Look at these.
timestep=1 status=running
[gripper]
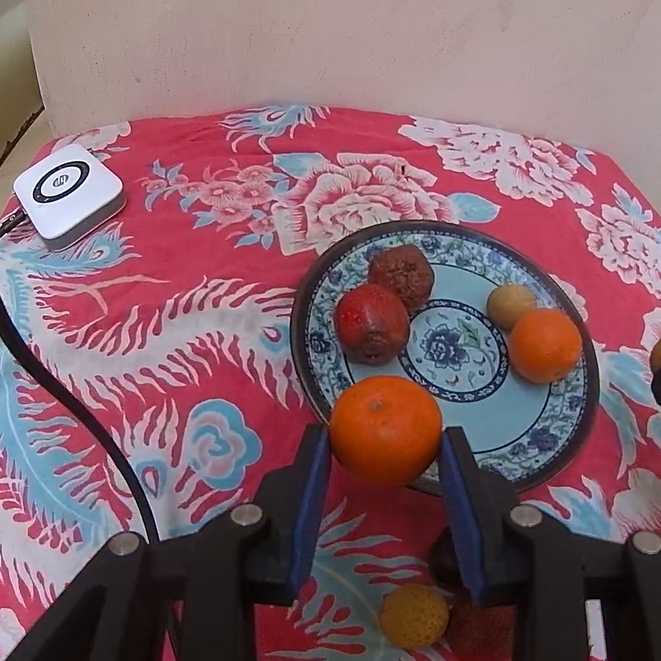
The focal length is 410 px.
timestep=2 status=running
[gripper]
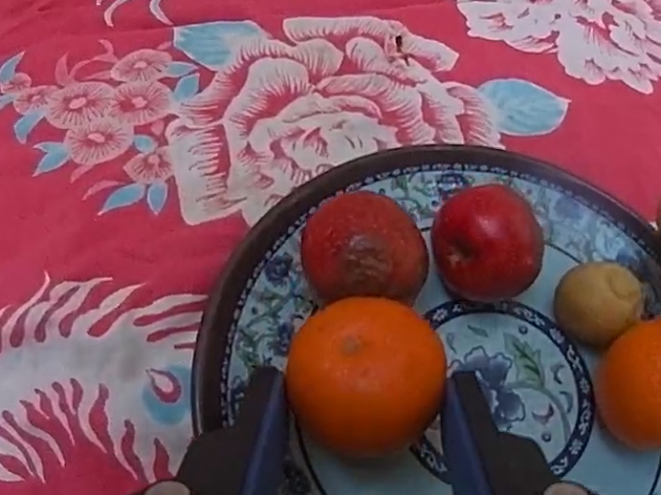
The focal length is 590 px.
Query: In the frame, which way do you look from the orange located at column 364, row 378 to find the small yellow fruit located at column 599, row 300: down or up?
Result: up
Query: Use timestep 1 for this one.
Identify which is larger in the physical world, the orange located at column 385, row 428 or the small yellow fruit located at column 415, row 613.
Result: the orange
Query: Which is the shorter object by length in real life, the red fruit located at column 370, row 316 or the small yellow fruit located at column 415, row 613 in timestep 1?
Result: the small yellow fruit
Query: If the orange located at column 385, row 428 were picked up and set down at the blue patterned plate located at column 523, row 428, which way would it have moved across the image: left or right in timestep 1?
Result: right
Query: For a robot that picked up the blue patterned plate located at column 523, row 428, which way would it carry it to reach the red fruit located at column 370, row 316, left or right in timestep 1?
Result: left
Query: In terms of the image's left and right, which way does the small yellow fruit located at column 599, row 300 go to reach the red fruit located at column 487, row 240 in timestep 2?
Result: left
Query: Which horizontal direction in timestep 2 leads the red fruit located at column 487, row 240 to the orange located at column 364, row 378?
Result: left
